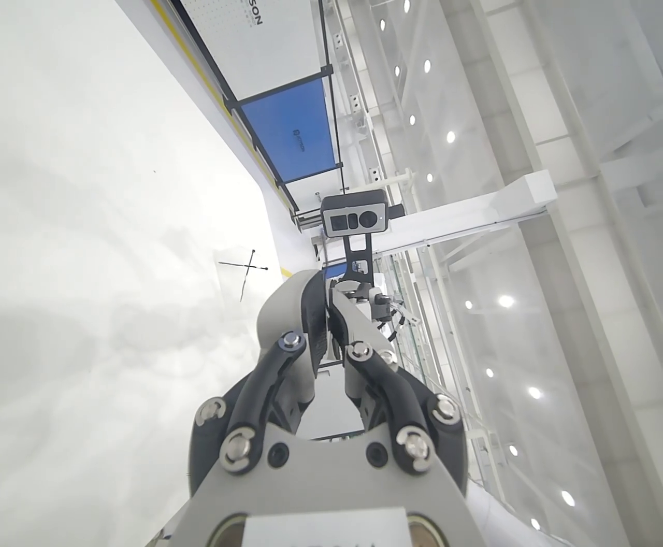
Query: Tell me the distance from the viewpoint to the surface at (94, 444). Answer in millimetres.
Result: 159 millimetres.
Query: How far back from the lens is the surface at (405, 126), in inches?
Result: 175.9 inches.
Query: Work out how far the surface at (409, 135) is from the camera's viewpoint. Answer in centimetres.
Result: 444.4 centimetres.
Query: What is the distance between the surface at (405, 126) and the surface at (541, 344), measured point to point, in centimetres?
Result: 431.9 centimetres.
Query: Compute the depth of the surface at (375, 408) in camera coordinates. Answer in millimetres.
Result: 80 millimetres.
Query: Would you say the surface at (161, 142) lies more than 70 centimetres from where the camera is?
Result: No.
